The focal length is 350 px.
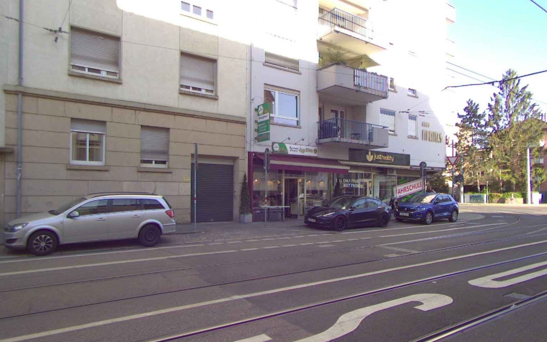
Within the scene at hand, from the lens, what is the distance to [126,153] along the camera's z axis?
13.5m

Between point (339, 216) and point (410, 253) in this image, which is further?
point (339, 216)

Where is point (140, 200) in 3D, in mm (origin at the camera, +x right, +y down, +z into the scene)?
(-3900, 836, 10060)

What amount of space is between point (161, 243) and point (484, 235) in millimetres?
10435

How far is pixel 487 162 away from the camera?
66.7 metres

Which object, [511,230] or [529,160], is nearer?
[511,230]

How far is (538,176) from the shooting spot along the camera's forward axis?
5294cm

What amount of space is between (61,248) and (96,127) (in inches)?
218

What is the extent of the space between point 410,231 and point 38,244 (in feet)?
38.9

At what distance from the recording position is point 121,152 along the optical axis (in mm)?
13348

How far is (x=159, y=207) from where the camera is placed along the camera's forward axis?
10370 millimetres

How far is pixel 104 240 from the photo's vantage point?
398 inches

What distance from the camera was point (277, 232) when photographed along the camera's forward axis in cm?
1301

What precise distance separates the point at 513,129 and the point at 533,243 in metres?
65.2

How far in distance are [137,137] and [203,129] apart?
293 centimetres

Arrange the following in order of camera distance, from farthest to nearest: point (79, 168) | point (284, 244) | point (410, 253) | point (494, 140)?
point (494, 140)
point (79, 168)
point (284, 244)
point (410, 253)

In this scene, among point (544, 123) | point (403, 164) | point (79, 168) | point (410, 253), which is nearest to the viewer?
point (410, 253)

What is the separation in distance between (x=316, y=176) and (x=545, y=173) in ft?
192

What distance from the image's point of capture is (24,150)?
37.8 feet

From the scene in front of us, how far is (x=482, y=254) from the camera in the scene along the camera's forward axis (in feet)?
27.0

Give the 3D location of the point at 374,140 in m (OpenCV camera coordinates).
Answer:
(5.66, -1.67, 19.96)

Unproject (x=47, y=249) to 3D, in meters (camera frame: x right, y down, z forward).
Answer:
(-5.70, 1.89, 8.50)

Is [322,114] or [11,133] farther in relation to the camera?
[322,114]
